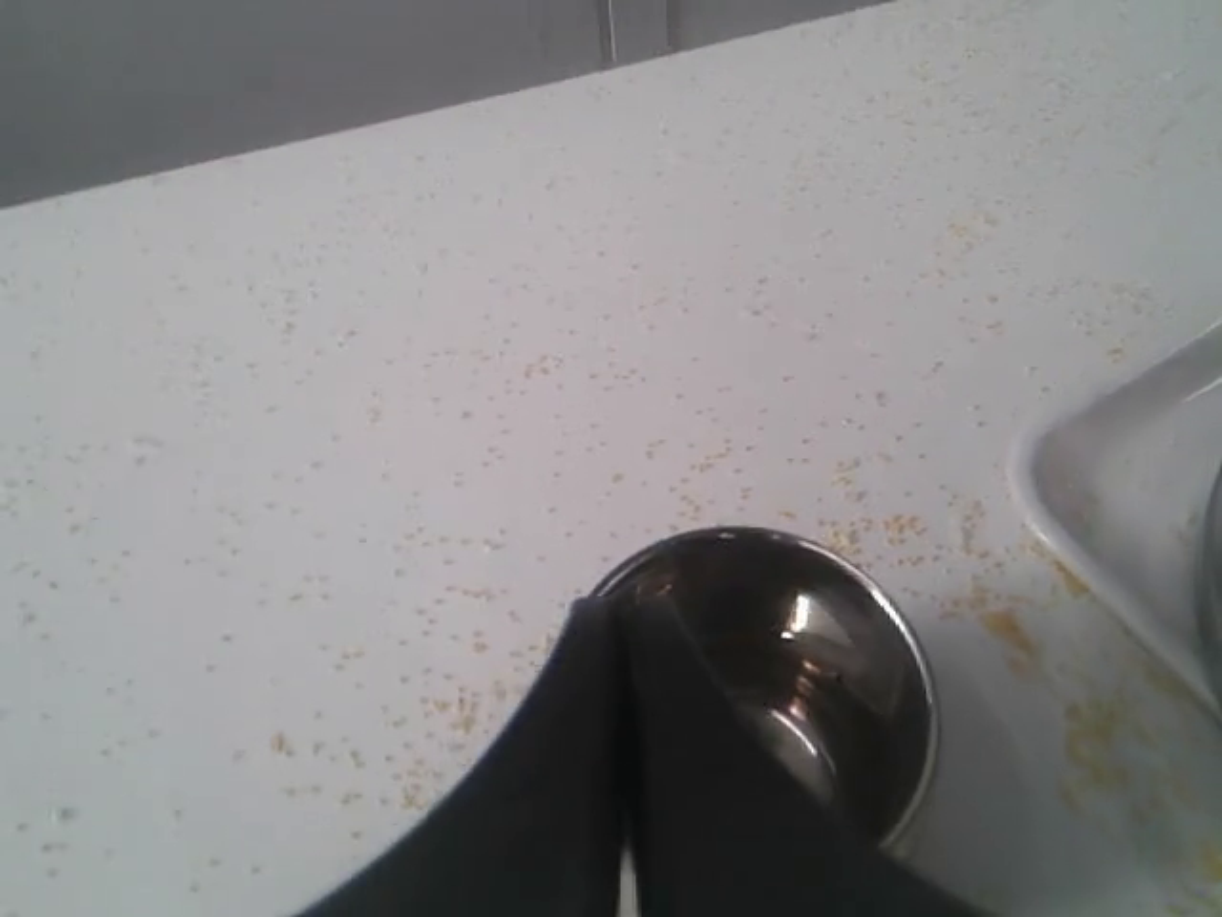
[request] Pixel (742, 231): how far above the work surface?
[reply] Its height is 0 mm.
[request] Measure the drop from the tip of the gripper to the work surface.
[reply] The tips are 122 mm up.
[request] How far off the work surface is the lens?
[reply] It's 237 mm up.
